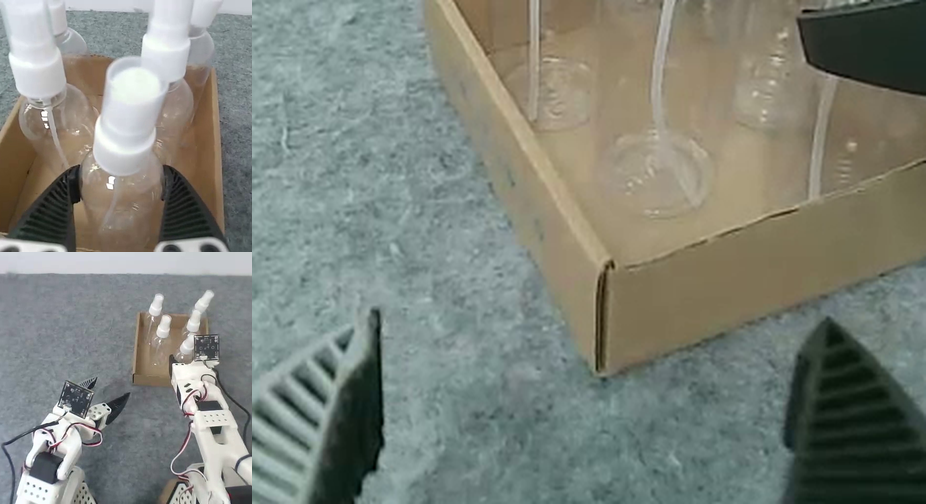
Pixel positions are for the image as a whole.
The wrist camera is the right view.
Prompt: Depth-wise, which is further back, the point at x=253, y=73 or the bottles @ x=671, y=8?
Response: point at x=253, y=73

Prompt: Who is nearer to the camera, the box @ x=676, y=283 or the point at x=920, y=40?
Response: point at x=920, y=40

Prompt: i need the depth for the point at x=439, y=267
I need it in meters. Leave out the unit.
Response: 0.258

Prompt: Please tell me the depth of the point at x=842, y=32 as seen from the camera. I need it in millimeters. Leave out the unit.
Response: 208

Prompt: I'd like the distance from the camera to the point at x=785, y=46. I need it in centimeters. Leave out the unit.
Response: 27.6

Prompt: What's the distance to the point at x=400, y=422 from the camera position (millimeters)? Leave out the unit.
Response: 231

